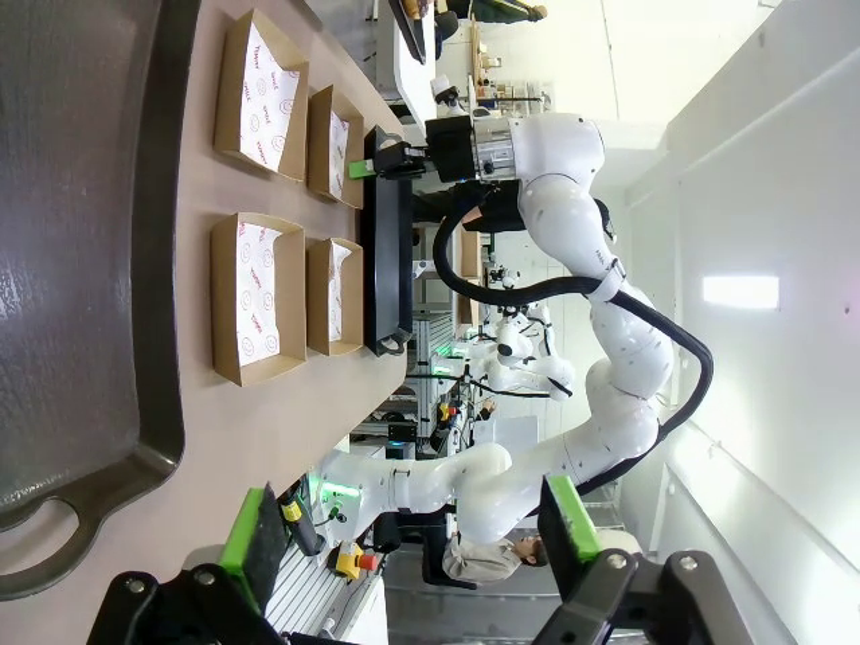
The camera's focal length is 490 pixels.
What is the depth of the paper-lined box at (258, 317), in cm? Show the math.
Real span ≈ 15.9 cm
Opposite edges: (258, 214), (258, 382)
Span in pixels = 382 - 214 = 168 px
Depth = focal length * real span / span in pixels = 490 * 15.9 / 168 = 46.4 cm
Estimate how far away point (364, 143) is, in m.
0.784
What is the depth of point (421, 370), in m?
2.555
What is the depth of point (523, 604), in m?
3.828
